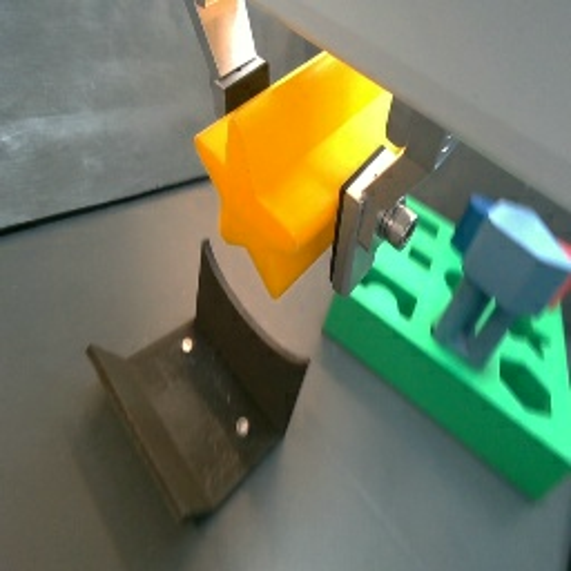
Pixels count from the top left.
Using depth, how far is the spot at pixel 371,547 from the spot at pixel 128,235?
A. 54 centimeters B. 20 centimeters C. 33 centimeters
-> C
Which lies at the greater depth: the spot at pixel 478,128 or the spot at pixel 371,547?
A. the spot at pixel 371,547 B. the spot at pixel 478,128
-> A
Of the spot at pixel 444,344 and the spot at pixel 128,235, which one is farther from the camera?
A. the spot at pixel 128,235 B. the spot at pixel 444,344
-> A
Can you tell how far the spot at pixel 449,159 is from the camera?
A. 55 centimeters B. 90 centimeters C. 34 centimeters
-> A
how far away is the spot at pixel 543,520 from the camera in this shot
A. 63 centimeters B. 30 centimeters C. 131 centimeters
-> B
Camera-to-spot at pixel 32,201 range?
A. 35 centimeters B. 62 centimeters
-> A
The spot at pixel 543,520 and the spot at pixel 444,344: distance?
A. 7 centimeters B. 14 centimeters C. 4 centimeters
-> B
